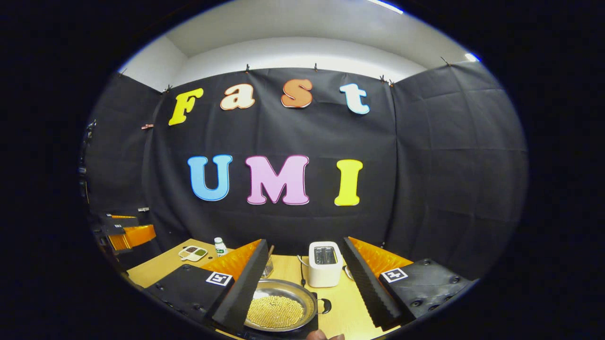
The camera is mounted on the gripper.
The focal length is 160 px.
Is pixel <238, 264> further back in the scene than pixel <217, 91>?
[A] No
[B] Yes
A
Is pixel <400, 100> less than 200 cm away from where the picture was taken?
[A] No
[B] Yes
B
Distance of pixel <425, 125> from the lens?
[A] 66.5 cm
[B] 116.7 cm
A
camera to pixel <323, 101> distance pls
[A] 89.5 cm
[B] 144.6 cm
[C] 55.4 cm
A
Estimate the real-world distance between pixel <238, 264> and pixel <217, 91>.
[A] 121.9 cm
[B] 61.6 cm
A
